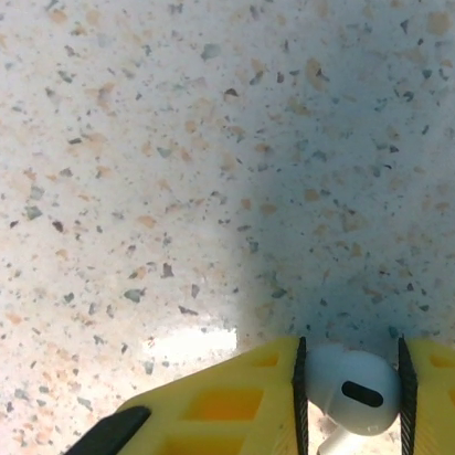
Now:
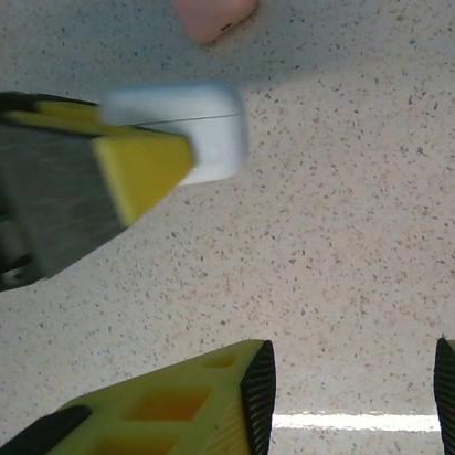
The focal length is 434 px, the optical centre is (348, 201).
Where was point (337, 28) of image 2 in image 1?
out of view
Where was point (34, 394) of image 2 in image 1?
out of view
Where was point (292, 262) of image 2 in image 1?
[132, 298]
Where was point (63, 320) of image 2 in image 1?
out of view
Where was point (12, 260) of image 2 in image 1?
out of view
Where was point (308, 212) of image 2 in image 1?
[171, 146]
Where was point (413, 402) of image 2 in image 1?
out of view
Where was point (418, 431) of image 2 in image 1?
out of view
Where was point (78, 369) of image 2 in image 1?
out of view
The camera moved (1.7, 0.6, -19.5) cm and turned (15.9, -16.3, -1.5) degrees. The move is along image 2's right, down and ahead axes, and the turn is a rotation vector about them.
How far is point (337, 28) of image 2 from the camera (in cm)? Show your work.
Same point in image 1: out of view, so can't triangulate
Depth by eye ≈ 28.2 cm
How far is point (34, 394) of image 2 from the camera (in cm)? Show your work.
Same point in image 1: out of view, so can't triangulate
Depth by eye ≈ 36.0 cm
